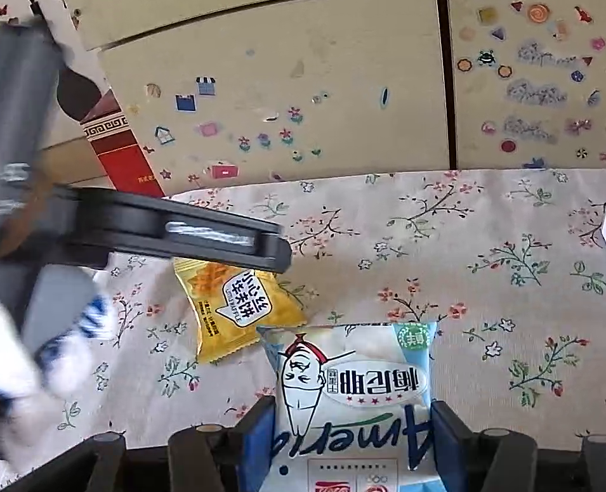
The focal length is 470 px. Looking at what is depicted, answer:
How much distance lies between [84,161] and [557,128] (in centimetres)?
106.1

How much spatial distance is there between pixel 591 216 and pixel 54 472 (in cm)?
33.2

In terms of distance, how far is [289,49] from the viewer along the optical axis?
31.2 cm

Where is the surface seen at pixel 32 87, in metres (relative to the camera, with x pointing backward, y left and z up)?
(-0.133, 0.091, 0.055)

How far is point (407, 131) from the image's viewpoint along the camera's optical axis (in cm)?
34.0

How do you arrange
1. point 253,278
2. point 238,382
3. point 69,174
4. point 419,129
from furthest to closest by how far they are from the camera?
1. point 69,174
2. point 419,129
3. point 253,278
4. point 238,382

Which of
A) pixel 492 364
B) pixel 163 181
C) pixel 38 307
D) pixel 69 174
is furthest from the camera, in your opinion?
pixel 69 174

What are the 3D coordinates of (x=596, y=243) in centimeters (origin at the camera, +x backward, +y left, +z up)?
(-26.4, -19.0, 0.6)

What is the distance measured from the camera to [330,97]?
334mm

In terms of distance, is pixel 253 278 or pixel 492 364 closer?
pixel 492 364

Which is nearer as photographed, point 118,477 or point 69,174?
point 118,477

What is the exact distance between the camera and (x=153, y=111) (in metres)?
0.372

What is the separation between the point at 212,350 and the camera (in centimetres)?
27.0

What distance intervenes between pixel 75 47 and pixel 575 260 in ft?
3.215

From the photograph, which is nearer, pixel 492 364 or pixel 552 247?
pixel 492 364

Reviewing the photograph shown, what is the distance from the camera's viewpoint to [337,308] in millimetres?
279

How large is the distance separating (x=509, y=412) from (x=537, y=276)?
93mm

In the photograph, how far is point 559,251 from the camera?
26.7 centimetres

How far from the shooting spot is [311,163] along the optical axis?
382 millimetres

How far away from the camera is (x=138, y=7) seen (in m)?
0.304

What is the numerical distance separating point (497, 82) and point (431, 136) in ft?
0.219

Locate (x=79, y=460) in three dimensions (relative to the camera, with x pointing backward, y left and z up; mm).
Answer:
(-79, 45, -40)

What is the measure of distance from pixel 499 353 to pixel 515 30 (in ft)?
0.677
